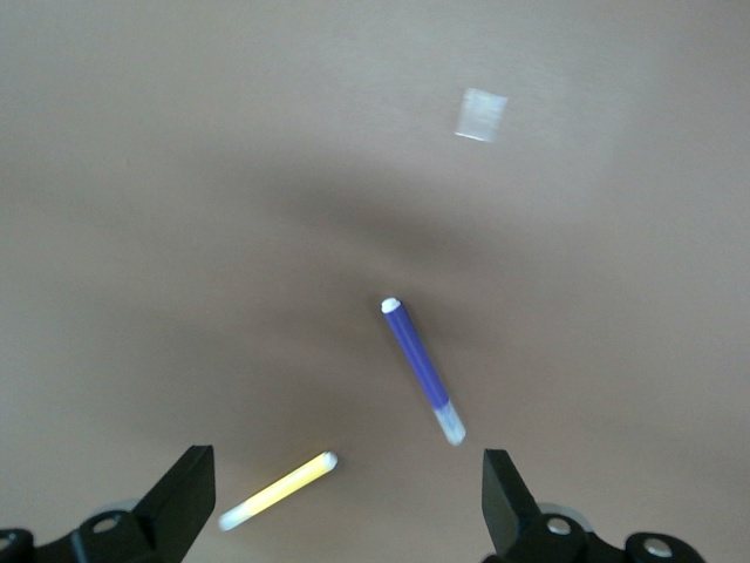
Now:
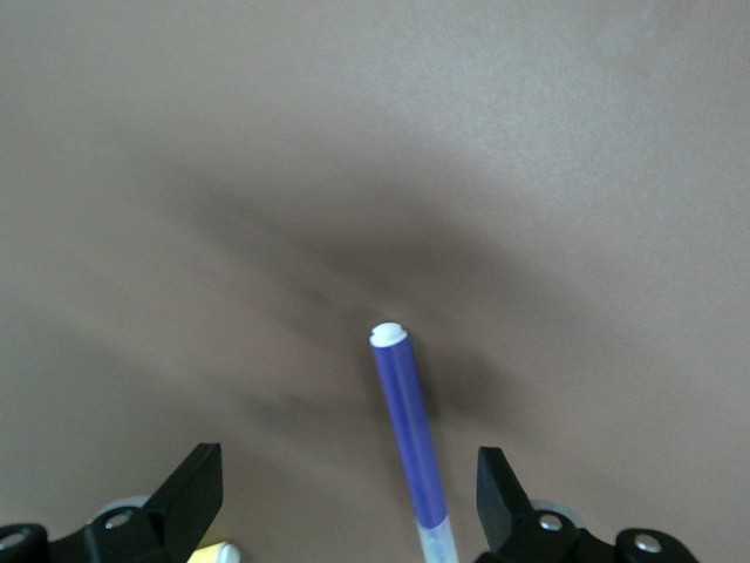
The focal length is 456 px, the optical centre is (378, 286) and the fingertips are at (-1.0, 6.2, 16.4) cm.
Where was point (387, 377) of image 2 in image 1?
[395, 329]
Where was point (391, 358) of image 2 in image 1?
[395, 318]
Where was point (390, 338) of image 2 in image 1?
[392, 307]
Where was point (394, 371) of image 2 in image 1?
[398, 326]
